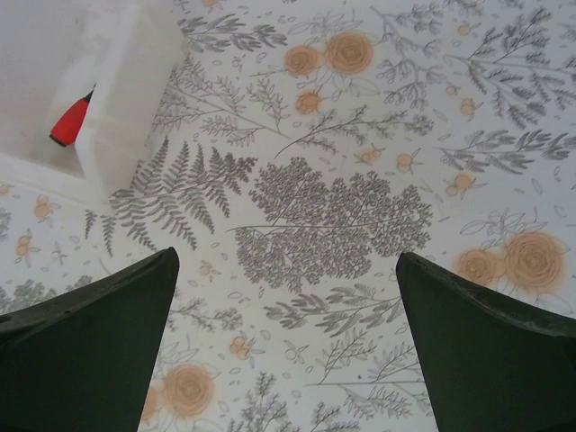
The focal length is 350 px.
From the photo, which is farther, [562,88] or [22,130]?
[22,130]

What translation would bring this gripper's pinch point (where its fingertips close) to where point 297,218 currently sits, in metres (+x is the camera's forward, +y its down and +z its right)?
(0.135, -0.016, 0.008)

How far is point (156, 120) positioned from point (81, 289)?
0.237 meters

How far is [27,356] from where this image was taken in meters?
0.067

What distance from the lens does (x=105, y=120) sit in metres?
0.233

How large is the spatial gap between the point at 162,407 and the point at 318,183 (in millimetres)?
215

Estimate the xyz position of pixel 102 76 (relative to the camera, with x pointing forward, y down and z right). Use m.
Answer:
(0.231, -0.091, -0.124)

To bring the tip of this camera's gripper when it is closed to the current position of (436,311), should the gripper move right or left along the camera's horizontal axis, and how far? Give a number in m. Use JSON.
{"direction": "right", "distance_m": 0.048}

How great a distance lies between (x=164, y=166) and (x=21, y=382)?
25.2 cm

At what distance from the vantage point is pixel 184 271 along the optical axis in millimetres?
287

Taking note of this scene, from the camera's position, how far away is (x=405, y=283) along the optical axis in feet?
0.464

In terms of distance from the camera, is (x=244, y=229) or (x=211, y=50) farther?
(x=211, y=50)

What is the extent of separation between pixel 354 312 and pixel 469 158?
0.497 ft

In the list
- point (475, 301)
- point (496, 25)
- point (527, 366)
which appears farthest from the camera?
point (496, 25)

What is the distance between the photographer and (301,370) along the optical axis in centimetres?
26.9

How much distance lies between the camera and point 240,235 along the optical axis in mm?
287

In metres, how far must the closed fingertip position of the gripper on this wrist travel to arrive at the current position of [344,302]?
0.140

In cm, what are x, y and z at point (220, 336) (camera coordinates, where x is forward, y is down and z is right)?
(27.7, 9.6, -5.4)

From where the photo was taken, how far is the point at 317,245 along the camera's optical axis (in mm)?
280

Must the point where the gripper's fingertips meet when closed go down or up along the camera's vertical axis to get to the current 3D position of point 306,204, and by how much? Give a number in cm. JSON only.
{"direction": "up", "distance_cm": 2.7}

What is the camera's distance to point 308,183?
0.288 meters

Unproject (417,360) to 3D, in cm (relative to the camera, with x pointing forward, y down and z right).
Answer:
(26.2, 10.9, 9.5)

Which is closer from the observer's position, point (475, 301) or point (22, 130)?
point (475, 301)

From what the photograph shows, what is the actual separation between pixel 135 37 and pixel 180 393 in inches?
10.37

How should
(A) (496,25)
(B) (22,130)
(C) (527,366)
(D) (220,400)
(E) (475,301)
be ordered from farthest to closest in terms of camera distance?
(B) (22,130), (A) (496,25), (D) (220,400), (E) (475,301), (C) (527,366)

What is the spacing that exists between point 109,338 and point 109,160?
19.2 centimetres

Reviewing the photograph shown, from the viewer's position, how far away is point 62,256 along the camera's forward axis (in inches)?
11.72
